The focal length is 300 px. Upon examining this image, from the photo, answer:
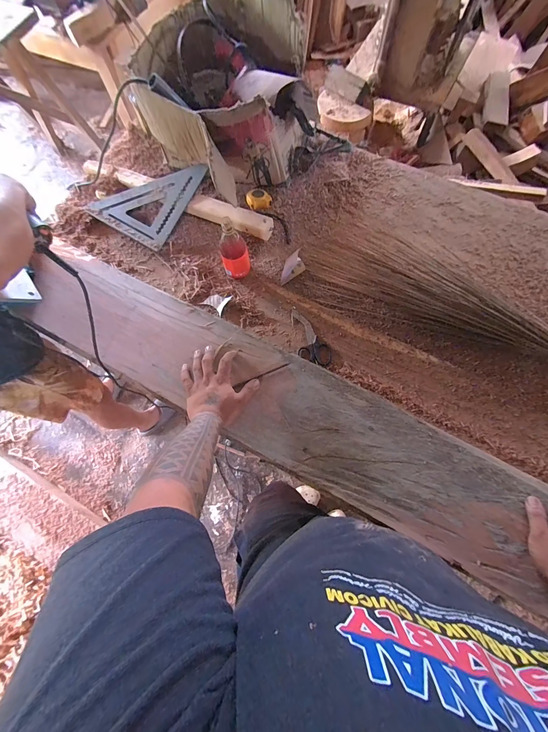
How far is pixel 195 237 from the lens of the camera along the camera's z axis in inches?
35.07

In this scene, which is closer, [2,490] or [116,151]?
[116,151]

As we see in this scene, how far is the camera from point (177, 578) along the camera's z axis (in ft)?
0.71

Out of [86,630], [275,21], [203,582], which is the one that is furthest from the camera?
[275,21]

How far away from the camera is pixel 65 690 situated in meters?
0.14

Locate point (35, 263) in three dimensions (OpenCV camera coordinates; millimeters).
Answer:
(-607, -260, 757)

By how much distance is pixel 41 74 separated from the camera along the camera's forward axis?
1535 mm

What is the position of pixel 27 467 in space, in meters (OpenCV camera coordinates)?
(-1.166, 0.479, 1.405)

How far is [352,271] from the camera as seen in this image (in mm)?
846

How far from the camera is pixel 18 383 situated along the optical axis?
2.435 ft

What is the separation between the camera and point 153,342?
68.6cm

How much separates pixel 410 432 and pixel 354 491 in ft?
0.57

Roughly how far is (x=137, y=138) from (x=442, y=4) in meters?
1.94

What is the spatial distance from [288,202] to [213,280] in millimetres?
340

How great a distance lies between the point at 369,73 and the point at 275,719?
267.5 cm

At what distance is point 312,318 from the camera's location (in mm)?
801

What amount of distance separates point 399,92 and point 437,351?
218.0cm

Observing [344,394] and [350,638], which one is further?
[344,394]

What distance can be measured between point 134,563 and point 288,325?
646mm

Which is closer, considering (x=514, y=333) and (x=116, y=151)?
(x=514, y=333)

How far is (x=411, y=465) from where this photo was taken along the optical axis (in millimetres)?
597

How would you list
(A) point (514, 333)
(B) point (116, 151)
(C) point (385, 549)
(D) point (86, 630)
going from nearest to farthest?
(D) point (86, 630) → (C) point (385, 549) → (A) point (514, 333) → (B) point (116, 151)

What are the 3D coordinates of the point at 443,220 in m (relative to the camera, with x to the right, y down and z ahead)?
(0.528, -0.452, 0.926)
